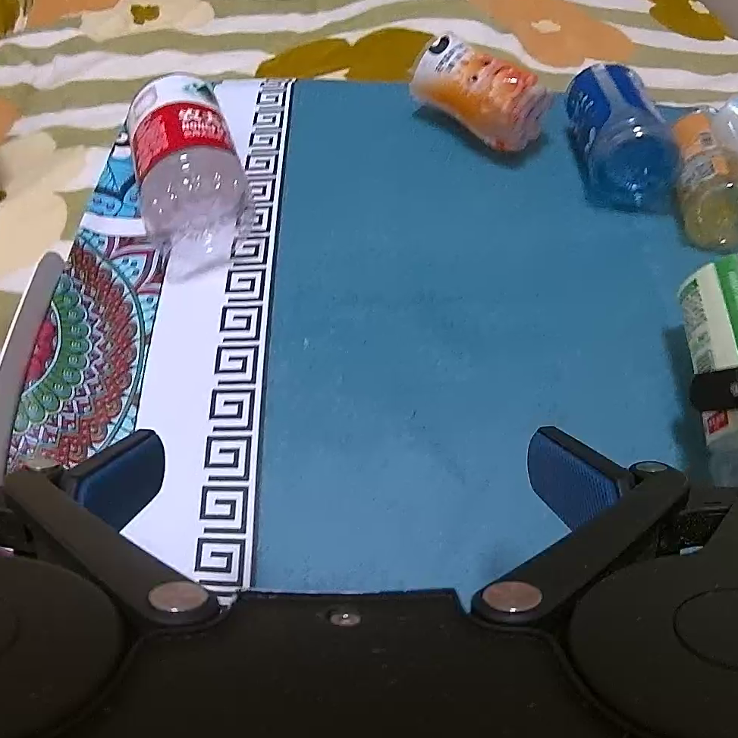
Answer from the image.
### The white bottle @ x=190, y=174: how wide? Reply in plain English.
My estimate is 5.8 cm.

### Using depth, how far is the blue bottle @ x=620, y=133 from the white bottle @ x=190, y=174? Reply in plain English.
Close to 25.5 cm.

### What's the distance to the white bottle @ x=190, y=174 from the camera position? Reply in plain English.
The white bottle @ x=190, y=174 sits about 29.8 cm away.

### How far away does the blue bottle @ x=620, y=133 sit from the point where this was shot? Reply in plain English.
Roughly 30.4 cm from the viewpoint.

